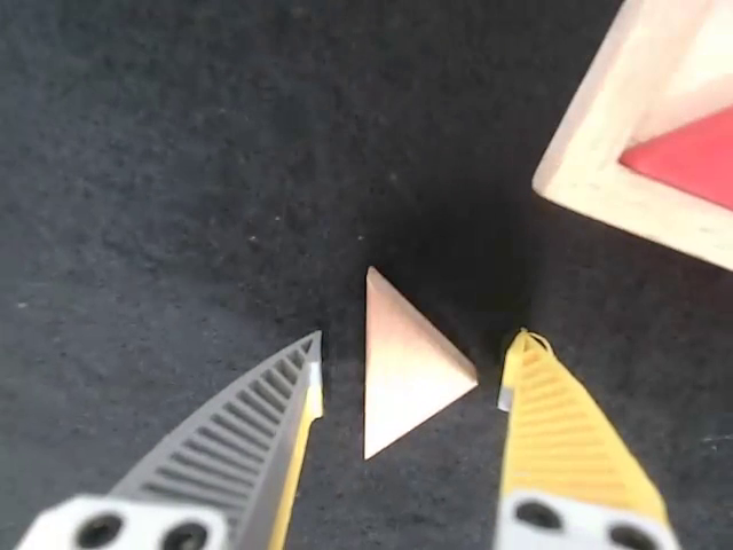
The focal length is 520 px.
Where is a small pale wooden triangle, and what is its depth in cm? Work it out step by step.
Pixel: (418, 372)
Edges: (366, 363), (472, 364)
Span in the image = sqrt((472 - 366)^2 + (364 - 363)^2) = 106 px
Physical span ≈ 2.4 cm
Distance = focal length * physical span / span in the image = 520 * 2.4 / 106 = 11.8 cm
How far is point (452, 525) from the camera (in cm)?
13.8
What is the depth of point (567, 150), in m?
0.09
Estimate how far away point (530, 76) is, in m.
0.09
